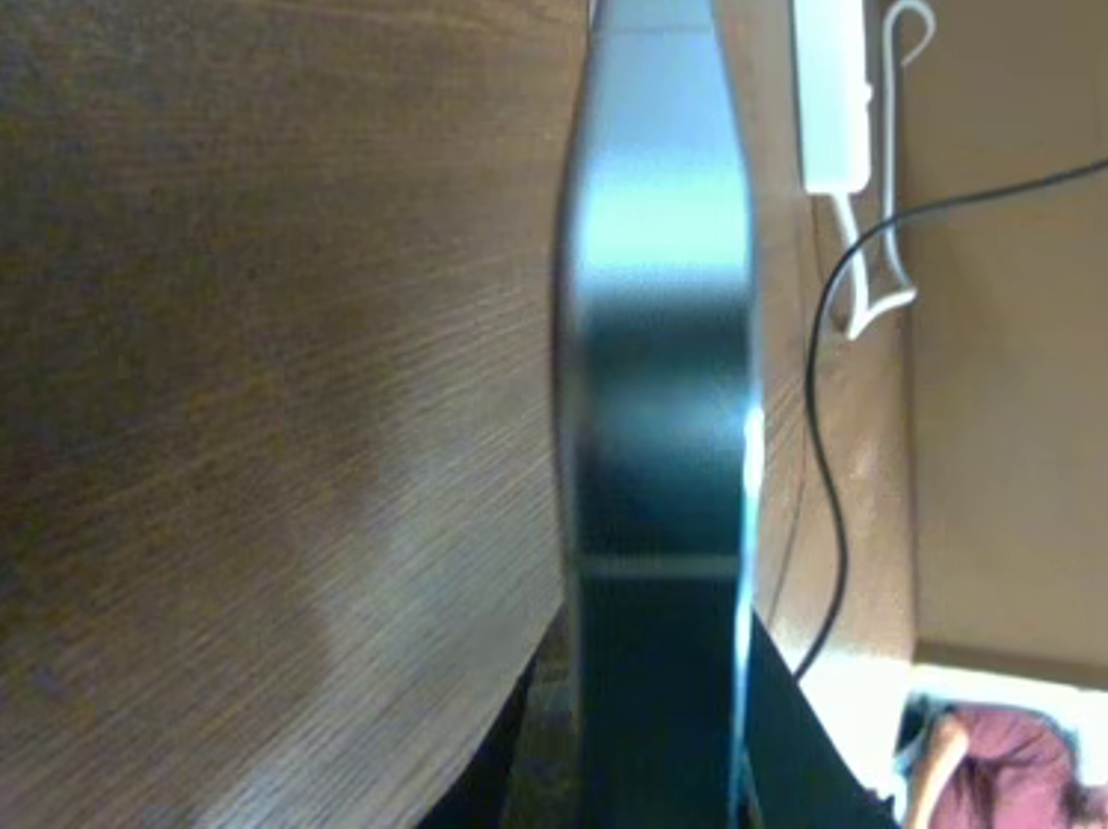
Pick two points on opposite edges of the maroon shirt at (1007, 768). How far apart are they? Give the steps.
Actual span: about 21.9 cm
Opposite edges: (958, 768), (1073, 768)
Apparent span = 1073 - 958 = 115 px
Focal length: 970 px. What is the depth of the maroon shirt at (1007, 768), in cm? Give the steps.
Distance from the camera = focal length * actual span / apparent span = 970 * 21.9 / 115 = 184.7 cm
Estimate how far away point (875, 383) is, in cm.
68.8
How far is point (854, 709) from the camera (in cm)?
60.1
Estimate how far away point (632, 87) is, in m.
0.067
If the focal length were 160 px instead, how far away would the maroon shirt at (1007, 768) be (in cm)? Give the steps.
Distance from the camera = focal length * actual span / apparent span = 160 * 21.9 / 115 = 30.5 cm
